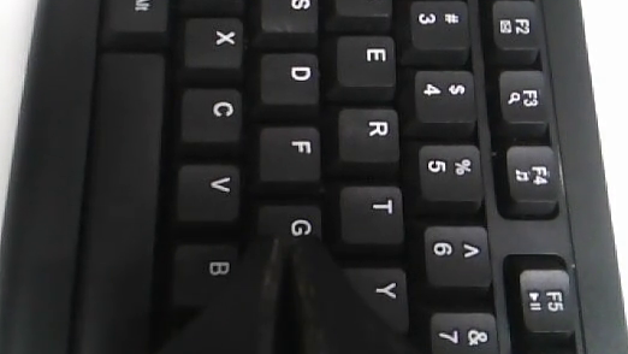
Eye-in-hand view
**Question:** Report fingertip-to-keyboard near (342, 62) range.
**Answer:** Roughly 6.2 centimeters

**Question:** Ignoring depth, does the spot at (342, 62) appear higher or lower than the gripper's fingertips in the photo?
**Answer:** Higher

